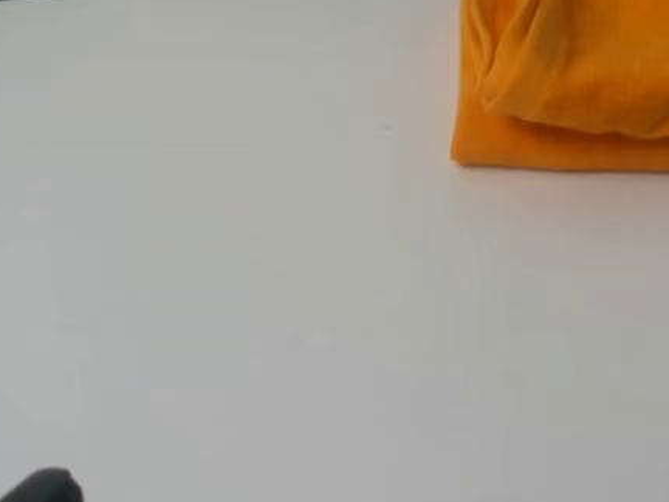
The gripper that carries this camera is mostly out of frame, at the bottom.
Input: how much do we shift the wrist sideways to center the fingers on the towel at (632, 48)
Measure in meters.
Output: right 0.14 meters
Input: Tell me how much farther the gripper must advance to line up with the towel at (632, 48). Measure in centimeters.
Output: around 37 centimeters
